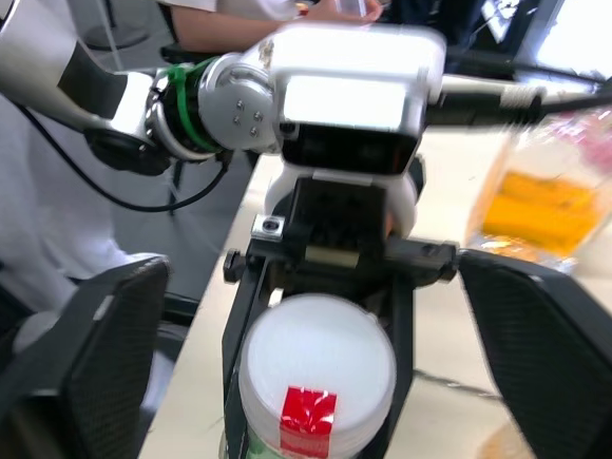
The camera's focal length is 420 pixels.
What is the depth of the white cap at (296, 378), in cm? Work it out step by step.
Physical span ≈ 3.7 cm
Opposite edges: (240, 378), (395, 378)
Span in pixels = 395 - 240 = 155 px
Distance from the camera = focal length · physical span / span in pixels = 420 · 3.7 / 155 = 10.0 cm
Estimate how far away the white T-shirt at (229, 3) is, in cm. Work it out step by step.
Physical span ≈ 28.2 cm
Opposite edges: (165, 3), (294, 3)
Span in pixels = 294 - 165 = 129 px
Distance from the camera = focal length · physical span / span in pixels = 420 · 28.2 / 129 = 91.8 cm
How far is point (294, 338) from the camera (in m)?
0.10
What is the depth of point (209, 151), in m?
0.31
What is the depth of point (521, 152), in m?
0.31
